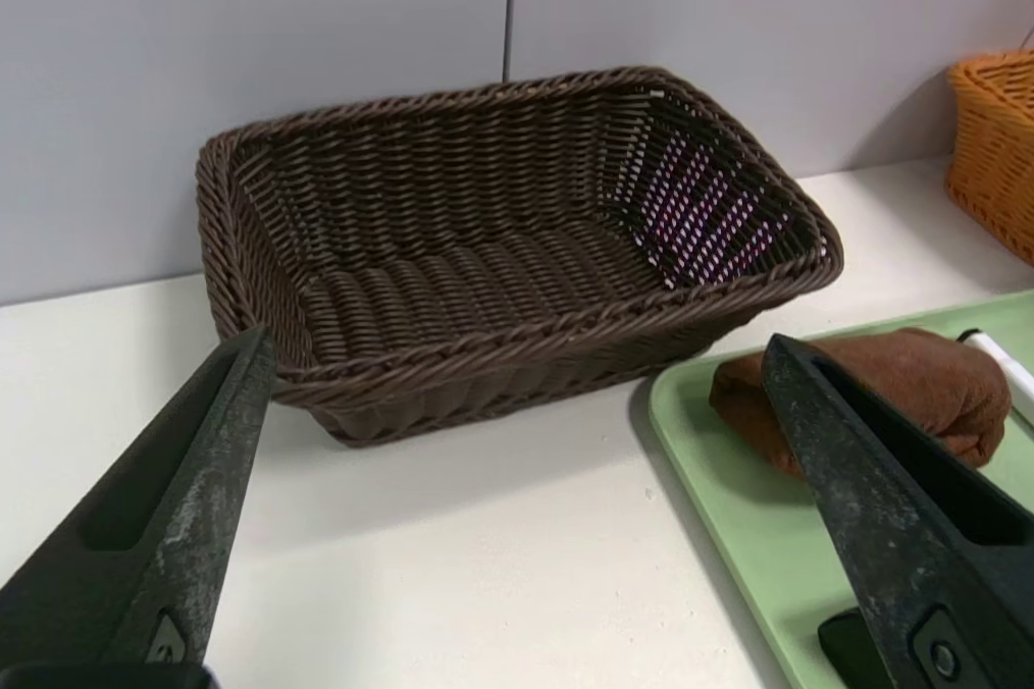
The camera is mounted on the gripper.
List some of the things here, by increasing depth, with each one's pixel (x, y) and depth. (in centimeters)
- brown cloth: [957, 392], 31.2 cm
- dark brown wicker basket: [412, 265], 43.3 cm

